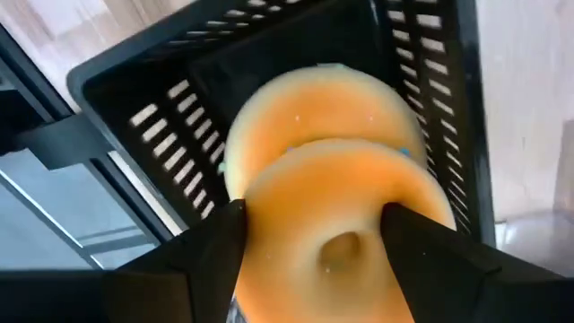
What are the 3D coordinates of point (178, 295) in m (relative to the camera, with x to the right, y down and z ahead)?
(-0.021, 0.025, 0.056)

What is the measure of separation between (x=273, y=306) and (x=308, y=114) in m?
0.069

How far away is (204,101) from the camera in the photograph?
0.139m

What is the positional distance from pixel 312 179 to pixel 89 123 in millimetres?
132

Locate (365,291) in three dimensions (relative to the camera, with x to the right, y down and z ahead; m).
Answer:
(0.028, 0.046, 0.104)

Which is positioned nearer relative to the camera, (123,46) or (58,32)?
(123,46)

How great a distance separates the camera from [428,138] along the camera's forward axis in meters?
0.117

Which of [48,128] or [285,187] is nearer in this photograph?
[285,187]

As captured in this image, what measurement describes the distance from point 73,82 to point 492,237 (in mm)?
148

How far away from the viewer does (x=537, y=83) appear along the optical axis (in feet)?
0.410

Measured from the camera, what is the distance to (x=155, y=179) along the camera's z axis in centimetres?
10.7

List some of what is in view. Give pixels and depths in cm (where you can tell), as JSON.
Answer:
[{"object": "ring", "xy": [269, 197]}, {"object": "black slatted basket", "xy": [135, 107], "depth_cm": 10.4}]

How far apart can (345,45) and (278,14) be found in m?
0.030

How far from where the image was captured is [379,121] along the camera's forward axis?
110 millimetres

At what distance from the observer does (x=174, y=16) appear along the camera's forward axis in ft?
0.251

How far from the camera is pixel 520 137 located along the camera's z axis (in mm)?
139

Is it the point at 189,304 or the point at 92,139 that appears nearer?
the point at 189,304

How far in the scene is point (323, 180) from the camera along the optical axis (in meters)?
0.092
